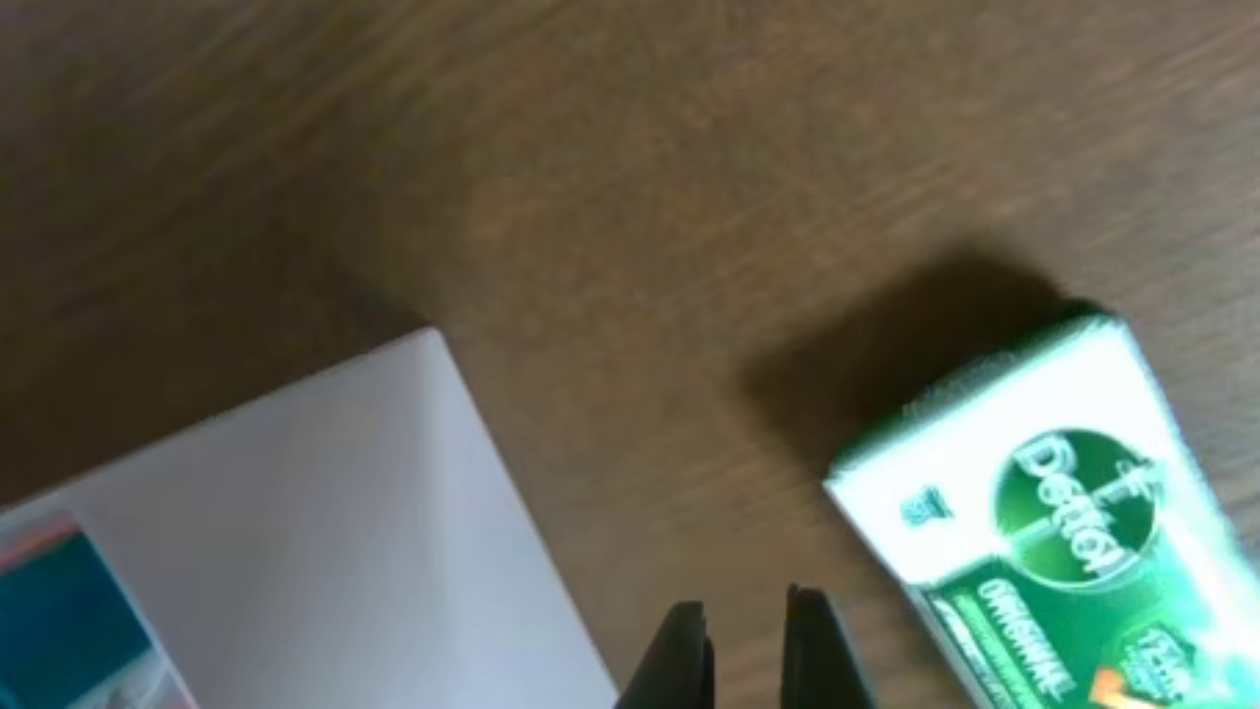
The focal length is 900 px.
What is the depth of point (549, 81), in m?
0.18
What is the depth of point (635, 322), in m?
0.19
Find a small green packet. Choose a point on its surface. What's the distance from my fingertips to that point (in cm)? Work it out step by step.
Where the fingertips would meet: pixel (712, 648), depth ≈ 9.5 cm
Small green packet: pixel (1028, 499), depth ≈ 15.2 cm
Ahead = object depth - fingertip depth = 15.2 - 9.5 = 5.7 cm
Right of the fingertips ≈ 5.4 cm
Down from the fingertips ≈ -0.4 cm
Straight-line distance = √(ahead² + right² + down²) = √(5.7² + 5.4² + (-0.4)²) = 7.9 cm
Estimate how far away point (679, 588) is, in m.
0.20
